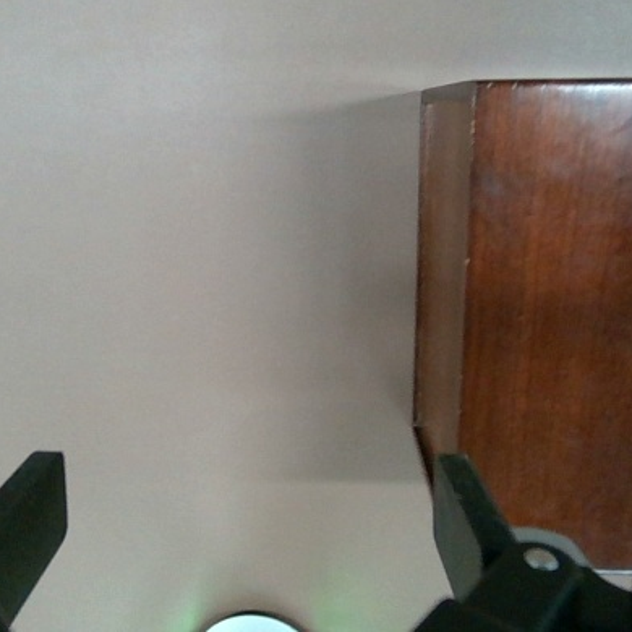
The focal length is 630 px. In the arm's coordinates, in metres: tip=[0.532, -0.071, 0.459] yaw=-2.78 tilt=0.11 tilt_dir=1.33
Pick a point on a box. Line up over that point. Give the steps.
Box: at (623, 324)
Going straight down, the gripper lands at: (306, 230)
Offset right in the picture ≈ 0.212 m
Offset up in the picture ≈ -0.033 m
Picture right, in the arm's axes = (cos(yaw), sin(yaw)) = (cos(-2.78), sin(-2.78)) = (-0.935, -0.354)
Picture up, in the arm's axes = (-sin(yaw), cos(yaw)) = (0.354, -0.935)
Move = offset right × picture right + offset up × picture up = 0.212 × (-0.935, -0.354) + (-0.033) × (0.354, -0.935) = (-0.210, -0.044) m
Target = tip + move = (0.532, -0.071) + (-0.210, -0.044) = (0.322, -0.115) m
Length of the move = √((-0.210)² + (-0.044)²) = 0.215 m
Lined up before the move (within 0.02 m)? 0.215 ≥ 0.02, so no
